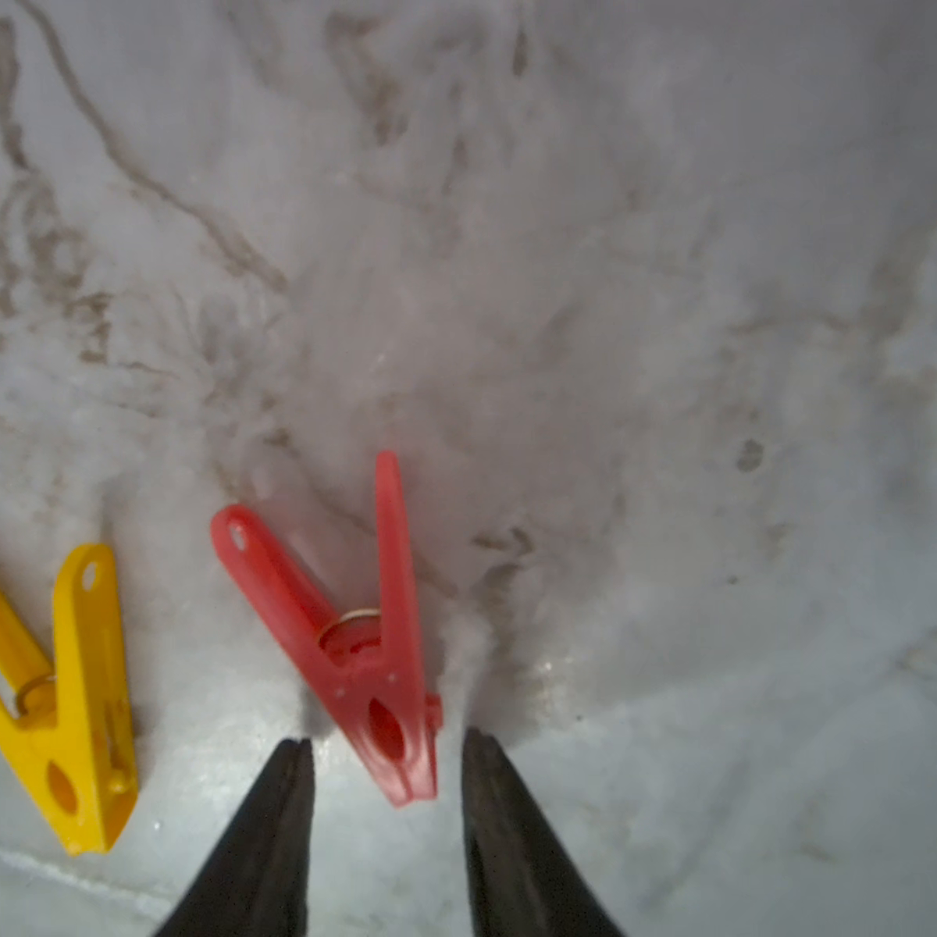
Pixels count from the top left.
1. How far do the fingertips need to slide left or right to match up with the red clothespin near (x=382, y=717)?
0.2 cm left
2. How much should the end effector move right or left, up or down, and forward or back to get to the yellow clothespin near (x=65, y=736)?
5.7 cm left, 0.9 cm up and 0.2 cm back
